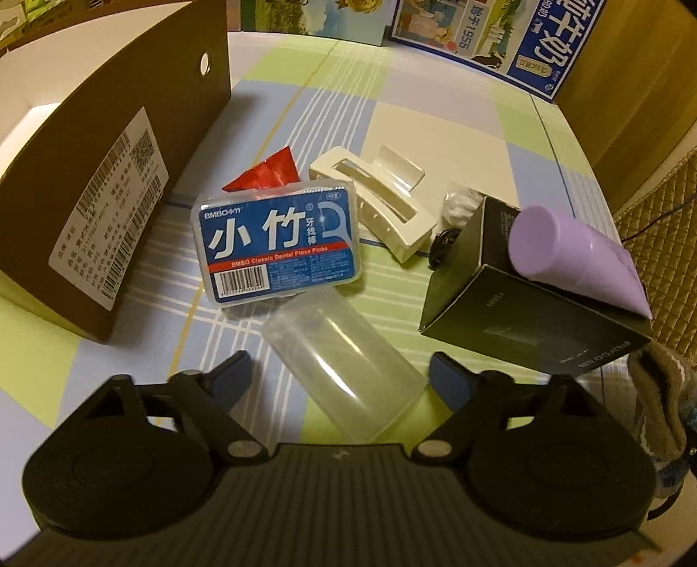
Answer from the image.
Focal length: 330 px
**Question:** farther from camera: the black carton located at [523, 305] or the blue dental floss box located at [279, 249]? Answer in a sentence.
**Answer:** Of the black carton located at [523, 305] and the blue dental floss box located at [279, 249], the camera is farther from the blue dental floss box.

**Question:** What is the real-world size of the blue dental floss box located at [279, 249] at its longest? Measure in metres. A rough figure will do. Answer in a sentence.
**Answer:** Along its longest axis, the blue dental floss box located at [279, 249] measures 0.08 m.

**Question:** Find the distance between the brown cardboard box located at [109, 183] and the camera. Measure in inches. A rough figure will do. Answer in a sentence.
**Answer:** From where the picture was taken, the brown cardboard box located at [109, 183] is about 5 in away.

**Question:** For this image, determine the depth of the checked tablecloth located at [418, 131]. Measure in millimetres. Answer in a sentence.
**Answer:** The camera is separated from the checked tablecloth located at [418, 131] by 280 mm.

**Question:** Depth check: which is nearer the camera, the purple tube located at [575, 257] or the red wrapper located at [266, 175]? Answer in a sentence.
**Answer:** Of the purple tube located at [575, 257] and the red wrapper located at [266, 175], the lower depth value goes to the purple tube.

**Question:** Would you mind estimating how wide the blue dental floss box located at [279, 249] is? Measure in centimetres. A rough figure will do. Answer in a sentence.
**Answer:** A grasp on the blue dental floss box located at [279, 249] requires a jaw opening of about 6 cm.

